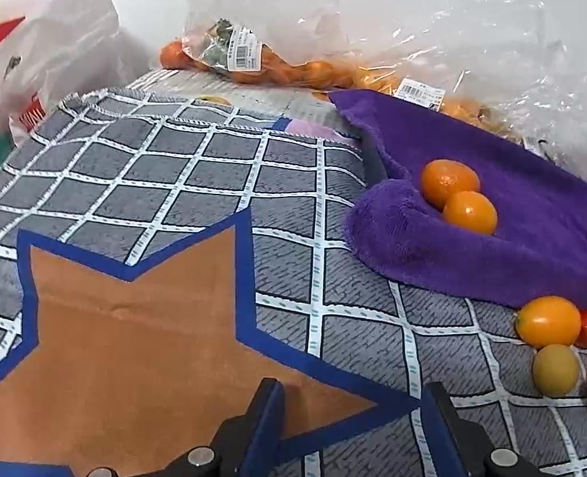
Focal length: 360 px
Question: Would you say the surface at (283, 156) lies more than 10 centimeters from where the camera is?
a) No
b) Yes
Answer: b

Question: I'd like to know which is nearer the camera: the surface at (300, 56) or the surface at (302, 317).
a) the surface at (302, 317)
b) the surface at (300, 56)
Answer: a

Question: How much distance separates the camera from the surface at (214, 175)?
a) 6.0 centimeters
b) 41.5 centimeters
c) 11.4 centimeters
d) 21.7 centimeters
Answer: d

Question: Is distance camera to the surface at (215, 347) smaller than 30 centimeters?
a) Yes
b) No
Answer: a

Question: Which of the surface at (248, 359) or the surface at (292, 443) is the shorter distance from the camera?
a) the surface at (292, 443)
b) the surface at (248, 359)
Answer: a

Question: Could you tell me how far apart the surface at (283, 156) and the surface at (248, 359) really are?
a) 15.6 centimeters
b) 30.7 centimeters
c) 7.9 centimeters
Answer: a

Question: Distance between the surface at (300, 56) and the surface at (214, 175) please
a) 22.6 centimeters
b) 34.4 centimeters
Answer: a

